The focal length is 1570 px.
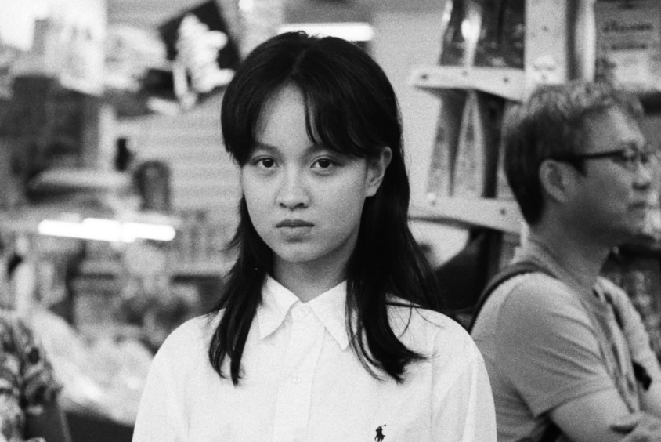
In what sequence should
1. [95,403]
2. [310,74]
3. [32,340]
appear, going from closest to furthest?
1. [310,74]
2. [32,340]
3. [95,403]

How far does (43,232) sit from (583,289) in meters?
5.68

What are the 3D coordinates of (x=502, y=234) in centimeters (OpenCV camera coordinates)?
(43, 4, 396)

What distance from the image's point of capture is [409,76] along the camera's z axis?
12.9ft

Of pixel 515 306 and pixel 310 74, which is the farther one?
pixel 515 306

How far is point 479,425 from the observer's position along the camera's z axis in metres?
2.17

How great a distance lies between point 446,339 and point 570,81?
164 cm

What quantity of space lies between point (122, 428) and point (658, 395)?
3331mm

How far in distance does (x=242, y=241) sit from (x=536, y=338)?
0.78 meters

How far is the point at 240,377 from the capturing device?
220 centimetres

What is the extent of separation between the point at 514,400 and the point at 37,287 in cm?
563

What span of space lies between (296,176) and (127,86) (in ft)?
22.4

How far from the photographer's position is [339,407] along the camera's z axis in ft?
6.99

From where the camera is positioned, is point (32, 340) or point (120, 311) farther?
point (120, 311)

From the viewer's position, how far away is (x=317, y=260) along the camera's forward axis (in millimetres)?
2256

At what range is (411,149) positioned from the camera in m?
12.6

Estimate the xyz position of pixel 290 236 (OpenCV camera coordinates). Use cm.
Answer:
(-5, 2, 214)

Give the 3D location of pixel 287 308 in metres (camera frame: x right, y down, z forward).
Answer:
(-0.06, 0.12, 2.23)

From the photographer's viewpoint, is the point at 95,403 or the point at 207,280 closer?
the point at 95,403

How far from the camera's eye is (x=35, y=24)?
7.83 metres

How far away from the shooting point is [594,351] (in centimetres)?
291

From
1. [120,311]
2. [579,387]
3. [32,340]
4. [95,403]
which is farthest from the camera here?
[120,311]

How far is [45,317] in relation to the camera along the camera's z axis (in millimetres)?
7387
